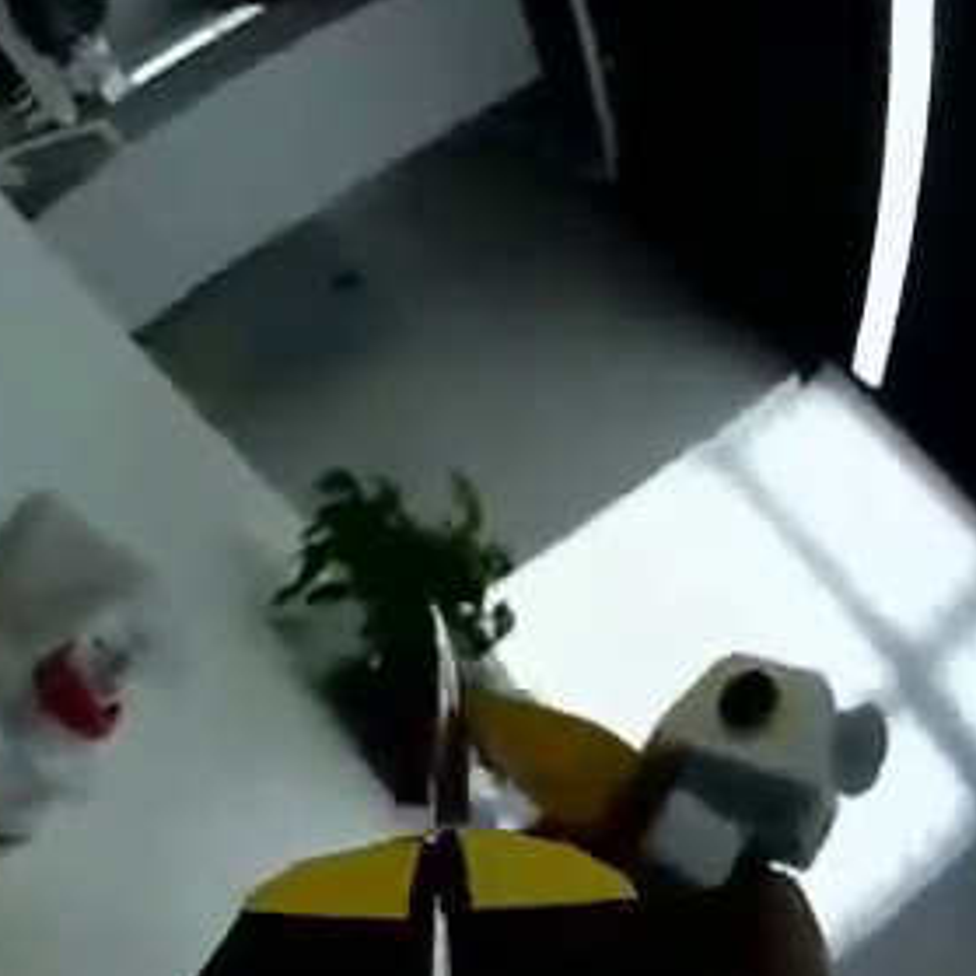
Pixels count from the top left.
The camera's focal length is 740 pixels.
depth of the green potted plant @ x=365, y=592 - 1035 millimeters
